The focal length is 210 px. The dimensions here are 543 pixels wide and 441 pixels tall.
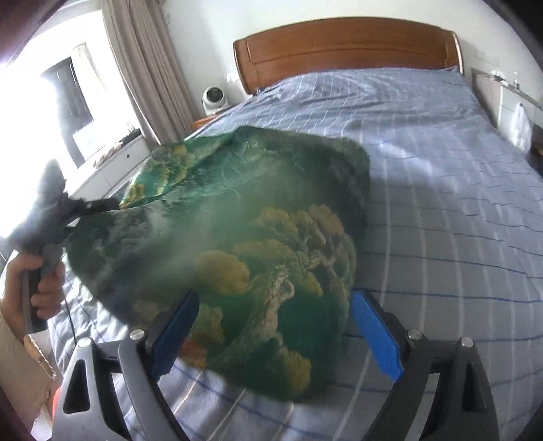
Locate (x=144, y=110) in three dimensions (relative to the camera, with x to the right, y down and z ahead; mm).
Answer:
(-1218, -1130, 1412)

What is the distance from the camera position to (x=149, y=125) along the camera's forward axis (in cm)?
151.8

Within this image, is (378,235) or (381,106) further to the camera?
(381,106)

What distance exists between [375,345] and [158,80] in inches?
91.48

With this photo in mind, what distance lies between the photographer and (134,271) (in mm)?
113

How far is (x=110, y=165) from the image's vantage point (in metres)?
1.354

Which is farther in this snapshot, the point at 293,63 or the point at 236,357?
the point at 293,63

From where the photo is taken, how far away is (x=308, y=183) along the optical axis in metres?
0.174

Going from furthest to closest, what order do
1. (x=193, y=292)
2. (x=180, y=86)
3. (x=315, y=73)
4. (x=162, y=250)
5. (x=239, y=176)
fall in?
(x=180, y=86)
(x=315, y=73)
(x=239, y=176)
(x=162, y=250)
(x=193, y=292)

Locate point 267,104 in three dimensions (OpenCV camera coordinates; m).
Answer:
(-0.039, -0.644, 0.915)

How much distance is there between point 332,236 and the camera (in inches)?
6.27

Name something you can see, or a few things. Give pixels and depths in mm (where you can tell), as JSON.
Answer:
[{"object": "wooden headboard", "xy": [346, 44]}, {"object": "garment", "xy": [258, 244], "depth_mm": 134}]

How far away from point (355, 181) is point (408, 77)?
54.90 inches

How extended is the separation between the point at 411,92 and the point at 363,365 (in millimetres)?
1383

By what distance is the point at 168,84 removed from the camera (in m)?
1.499

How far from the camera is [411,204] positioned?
245mm

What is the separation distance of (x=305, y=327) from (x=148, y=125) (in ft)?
7.035

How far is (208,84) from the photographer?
1.675m
